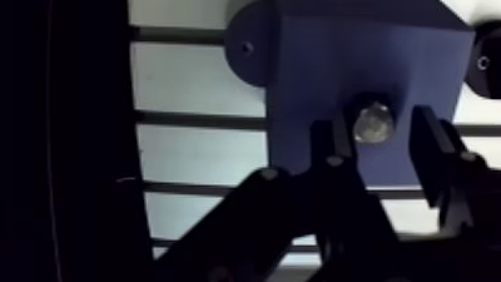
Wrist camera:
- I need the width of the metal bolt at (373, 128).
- The physical width of the metal bolt at (373, 128) comes out to 0.015 m.
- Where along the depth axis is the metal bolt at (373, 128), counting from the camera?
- From the viewpoint of this photo, the metal bolt at (373, 128) is 0.178 m away.
